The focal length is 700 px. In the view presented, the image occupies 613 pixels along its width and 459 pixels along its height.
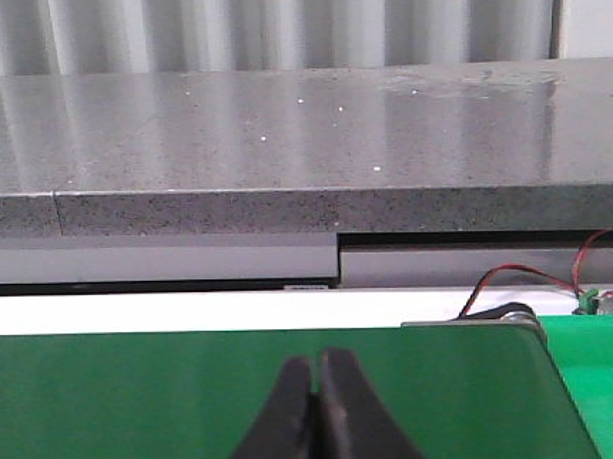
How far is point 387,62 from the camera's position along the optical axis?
106.8 centimetres

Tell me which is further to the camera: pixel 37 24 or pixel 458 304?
pixel 37 24

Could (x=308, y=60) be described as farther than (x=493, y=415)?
Yes

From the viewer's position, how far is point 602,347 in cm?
46.4

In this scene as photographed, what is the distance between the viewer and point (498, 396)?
33.6cm

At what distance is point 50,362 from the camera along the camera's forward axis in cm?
38.1

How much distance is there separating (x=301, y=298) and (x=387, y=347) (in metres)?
0.212

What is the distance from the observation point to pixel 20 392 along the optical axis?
357mm

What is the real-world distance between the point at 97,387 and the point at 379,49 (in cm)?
81.2

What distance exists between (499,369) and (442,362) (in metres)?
0.028

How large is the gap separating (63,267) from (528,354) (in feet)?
1.337

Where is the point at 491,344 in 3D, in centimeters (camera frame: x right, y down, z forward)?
(9.9, 6.1, 37.7)

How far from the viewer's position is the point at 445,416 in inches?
12.71

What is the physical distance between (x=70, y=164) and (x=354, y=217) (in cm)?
27.5

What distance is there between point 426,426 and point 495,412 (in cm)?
3.4

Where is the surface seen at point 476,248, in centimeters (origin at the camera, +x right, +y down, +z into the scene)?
(14.2, 1.6, 58.3)

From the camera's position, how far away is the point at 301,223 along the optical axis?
56.4 cm

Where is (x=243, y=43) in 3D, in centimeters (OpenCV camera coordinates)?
(-9.6, -28.1, 105.5)

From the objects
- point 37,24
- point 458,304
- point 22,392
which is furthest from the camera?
point 37,24

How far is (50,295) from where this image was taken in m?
0.624

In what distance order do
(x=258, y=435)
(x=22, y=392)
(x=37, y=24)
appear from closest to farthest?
(x=258, y=435), (x=22, y=392), (x=37, y=24)

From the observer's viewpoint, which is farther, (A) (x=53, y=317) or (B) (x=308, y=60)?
(B) (x=308, y=60)

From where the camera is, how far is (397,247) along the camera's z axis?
1.938 ft
